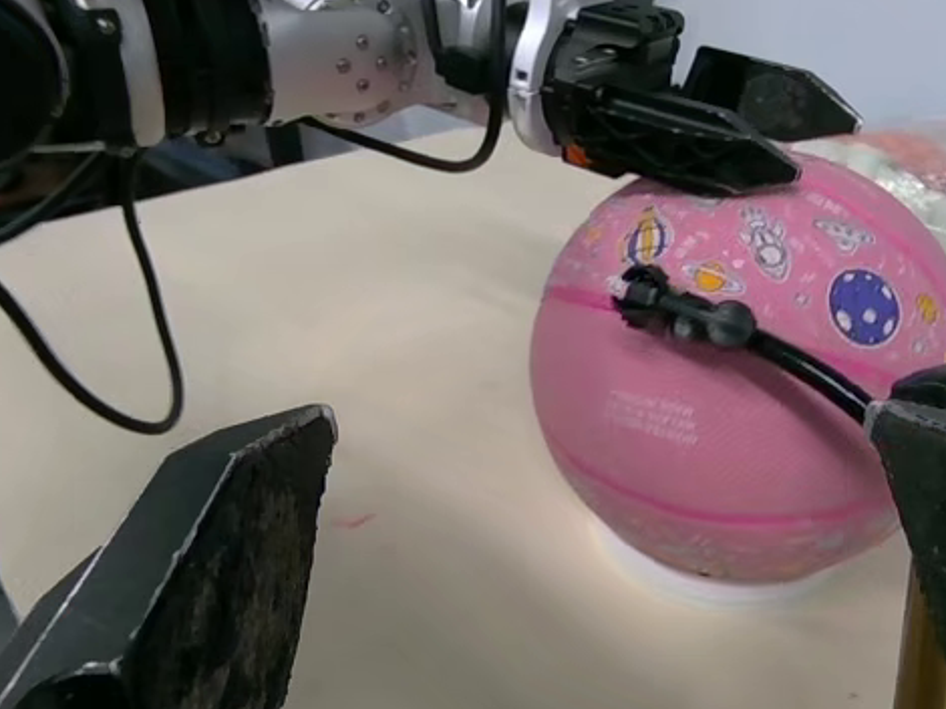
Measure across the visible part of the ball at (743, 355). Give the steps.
Physical span ≈ 16.5 cm
Edge pixels: (650, 556), (833, 163)
Span in pixels = √((833 − 650)² + (556 − 163)²) = 434 px
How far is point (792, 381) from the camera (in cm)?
25.1
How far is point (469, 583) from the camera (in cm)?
33.9
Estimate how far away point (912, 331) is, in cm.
26.2
